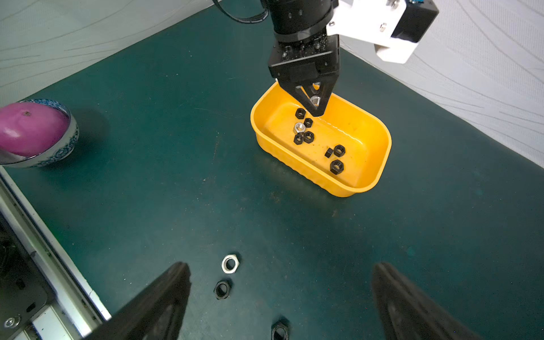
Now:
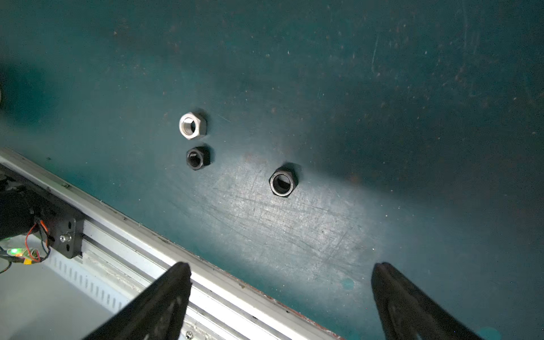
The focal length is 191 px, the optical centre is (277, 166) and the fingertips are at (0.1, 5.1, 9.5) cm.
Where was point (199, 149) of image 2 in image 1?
[227, 283]
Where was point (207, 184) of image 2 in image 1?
[218, 313]
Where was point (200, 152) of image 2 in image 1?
[227, 285]
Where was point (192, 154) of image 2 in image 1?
[220, 286]
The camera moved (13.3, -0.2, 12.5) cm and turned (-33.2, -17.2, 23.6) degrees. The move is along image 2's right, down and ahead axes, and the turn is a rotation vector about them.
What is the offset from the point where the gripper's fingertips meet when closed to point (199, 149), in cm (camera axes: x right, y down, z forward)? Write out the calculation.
In image 1: (227, 283)
Lens distortion: small
Corrected for the turn = (227, 283) rotated by (33.2, 17.2, -23.6) degrees = (310, 159)
Shift in x = 310 - 199 = 111 px
Pixels from centre = 310 - 277 = 33 px
Depth = (focal length × move right - pixels from centre × move ahead) / shift = (191 × 13.3 - 33 × 12.5) / 111 = (2540.3 - 412.5) / 111 = 2127.8 / 111 = 19.2 cm
Right of the camera = (x - centre x) × depth / focal length = (199 - 277) × 19.2 / 191 = -7.8 cm
Down from the camera = (y - centre y) × depth / focal length = (149 - 166) × 19.2 / 191 = -1.7 cm
From the fingertips = (right, down, depth) - fingertips = (-7.8, -1.7, 19.2) - (0.1, 5.1, 9.5) = (-7.9, -6.8, 9.7) cm
Between the fingers? no
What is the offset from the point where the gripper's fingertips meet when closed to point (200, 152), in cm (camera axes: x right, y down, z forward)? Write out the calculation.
In image 1: (227, 285)
Lens distortion: small
Corrected for the turn = (227, 285) rotated by (33.2, 17.2, -23.6) degrees = (311, 161)
Shift in x = 311 - 200 = 111 px
Pixels from centre = 311 - 277 = 34 px
Depth = (focal length × move right - pixels from centre × move ahead) / shift = (191 × 13.3 - 34 × 12.5) / 111 = (2540.3 - 425) / 111 = 2115.3 / 111 = 19.1 cm
Right of the camera = (x - centre x) × depth / focal length = (200 - 277) × 19.1 / 191 = -7.7 cm
Down from the camera = (y - centre y) × depth / focal length = (152 - 166) × 19.1 / 191 = -1.4 cm
From the fingertips = (right, down, depth) - fingertips = (-7.7, -1.4, 19.1) - (0.1, 5.1, 9.5) = (-7.8, -6.5, 9.6) cm
Between the fingers? no
